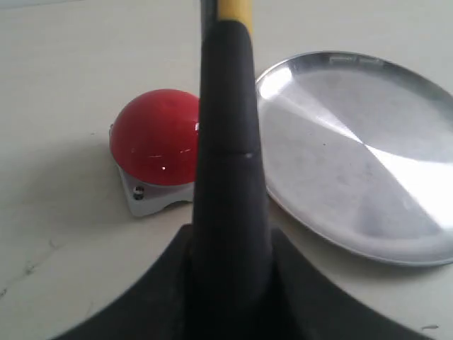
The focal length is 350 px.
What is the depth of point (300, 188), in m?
0.320
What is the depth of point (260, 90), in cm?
38.7
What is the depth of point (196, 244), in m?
0.086
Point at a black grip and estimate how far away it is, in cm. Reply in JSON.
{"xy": [231, 177], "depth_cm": 8.8}
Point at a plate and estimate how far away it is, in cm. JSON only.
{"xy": [361, 151], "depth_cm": 35.6}
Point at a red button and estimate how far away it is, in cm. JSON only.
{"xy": [156, 135], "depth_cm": 25.9}
